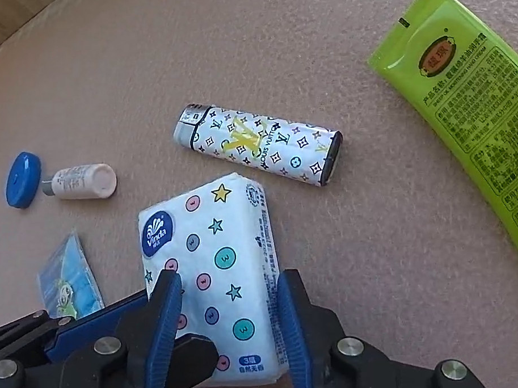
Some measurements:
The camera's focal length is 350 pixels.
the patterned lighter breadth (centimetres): 2.3
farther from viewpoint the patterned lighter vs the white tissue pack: patterned lighter
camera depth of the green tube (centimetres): 8.3
